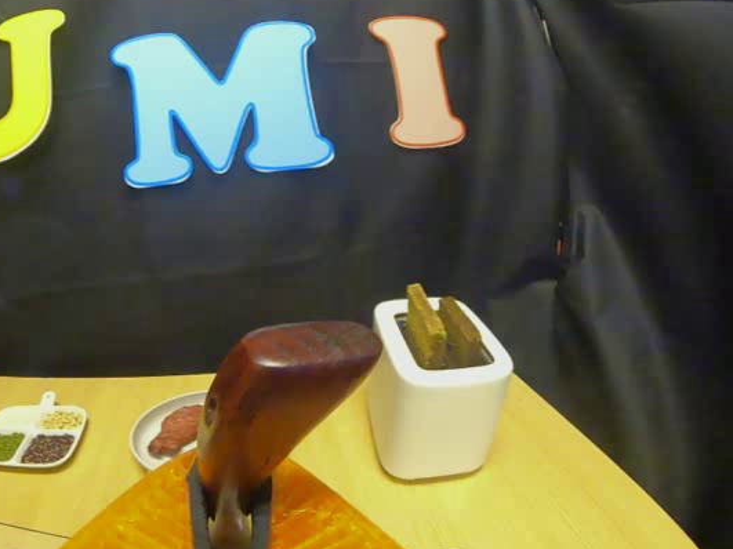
[request] Depth to the spot at pixel <138, 366>, please. Report lengths in cm.
[reply] 73.4
[request] How far into the scene is the spot at pixel <493, 328>, counting from the camera (cm)?
[reply] 99.3
[request] If I'm looking through this camera, how far away is the sectioned dish at <28, 442> (cm)?
[reply] 41.4
